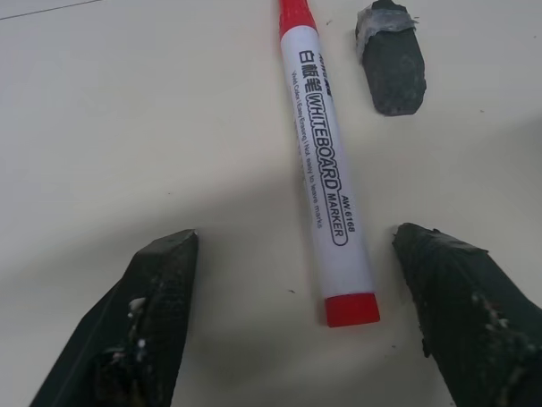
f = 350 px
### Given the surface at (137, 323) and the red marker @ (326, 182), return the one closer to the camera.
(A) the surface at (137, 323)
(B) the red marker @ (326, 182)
(A) the surface at (137, 323)

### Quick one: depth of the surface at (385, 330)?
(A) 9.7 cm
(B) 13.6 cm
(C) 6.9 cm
(A) 9.7 cm

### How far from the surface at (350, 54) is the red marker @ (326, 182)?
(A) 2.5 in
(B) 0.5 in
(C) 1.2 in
(A) 2.5 in

